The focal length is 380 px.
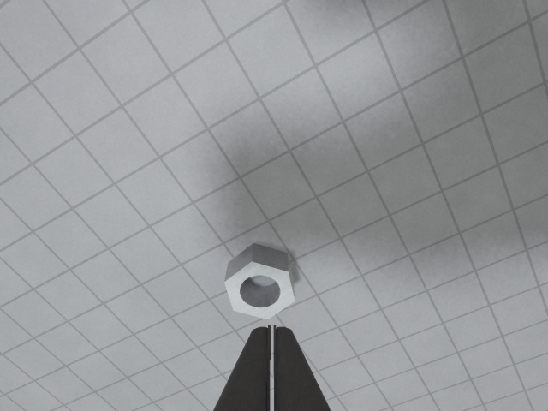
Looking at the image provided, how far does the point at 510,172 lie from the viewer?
0.474 ft

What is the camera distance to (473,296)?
0.171m

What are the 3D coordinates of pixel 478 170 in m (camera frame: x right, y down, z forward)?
(0.077, -0.013, 0.144)

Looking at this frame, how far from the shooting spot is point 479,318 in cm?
17.6

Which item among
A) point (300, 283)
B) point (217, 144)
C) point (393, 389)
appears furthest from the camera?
point (393, 389)

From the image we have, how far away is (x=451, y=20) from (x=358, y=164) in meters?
0.055

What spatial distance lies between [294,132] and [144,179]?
0.060 metres

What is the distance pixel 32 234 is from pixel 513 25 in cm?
19.2

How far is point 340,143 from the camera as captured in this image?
0.140 metres

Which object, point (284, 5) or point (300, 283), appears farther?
point (300, 283)

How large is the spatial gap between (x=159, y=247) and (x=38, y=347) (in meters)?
0.088

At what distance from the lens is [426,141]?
13.9 cm

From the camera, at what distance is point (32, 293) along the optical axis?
17.2 centimetres

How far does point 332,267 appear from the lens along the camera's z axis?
0.539ft

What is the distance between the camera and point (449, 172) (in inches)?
5.69

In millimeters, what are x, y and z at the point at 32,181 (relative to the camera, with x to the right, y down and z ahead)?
(-93, -9, 147)

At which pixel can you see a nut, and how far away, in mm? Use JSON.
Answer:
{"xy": [259, 295], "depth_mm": 163}

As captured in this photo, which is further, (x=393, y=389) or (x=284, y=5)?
(x=393, y=389)
